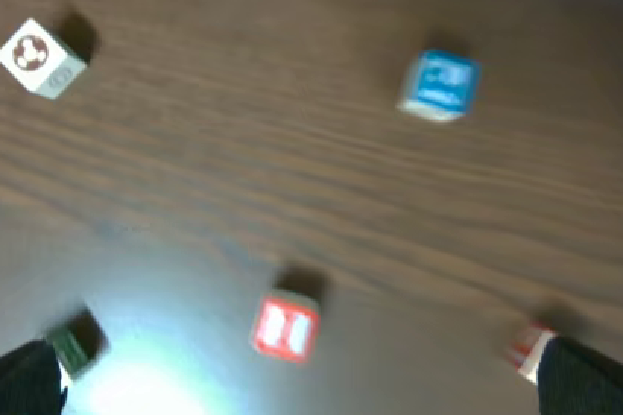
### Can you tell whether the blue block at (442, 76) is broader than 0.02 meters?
Yes.

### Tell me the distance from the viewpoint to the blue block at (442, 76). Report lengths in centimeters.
Around 27.5 centimeters.

